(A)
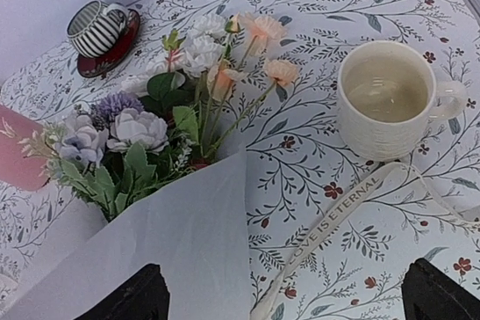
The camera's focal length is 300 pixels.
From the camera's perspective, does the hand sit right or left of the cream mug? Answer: Left.
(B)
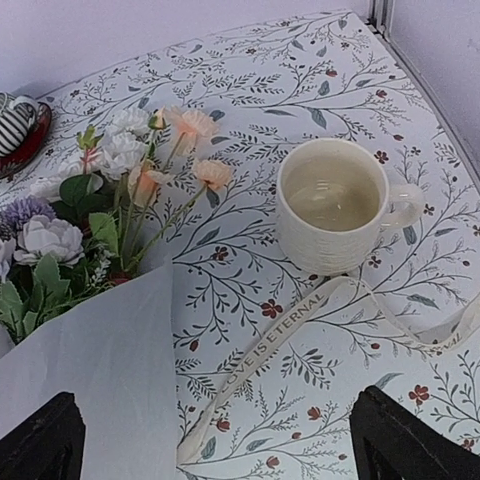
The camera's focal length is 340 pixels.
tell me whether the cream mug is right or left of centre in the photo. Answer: Right.
